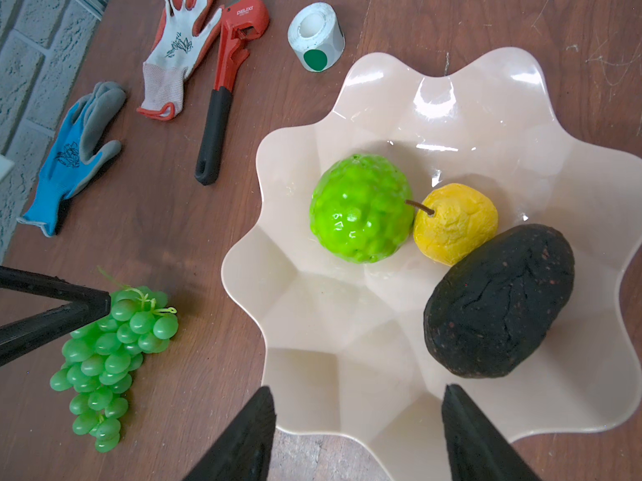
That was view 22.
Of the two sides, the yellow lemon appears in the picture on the right.
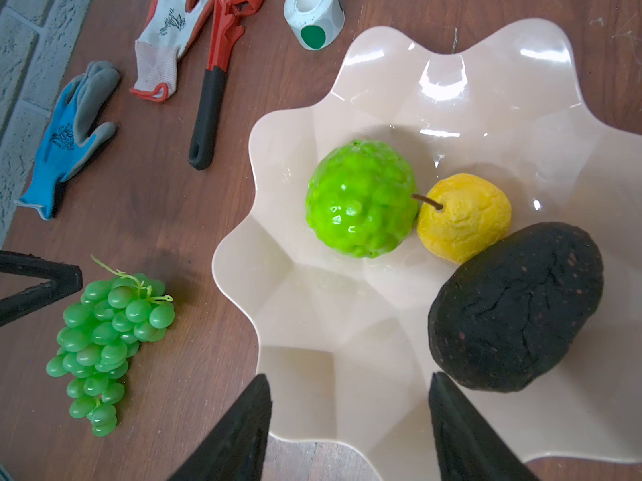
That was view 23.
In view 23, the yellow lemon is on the right.
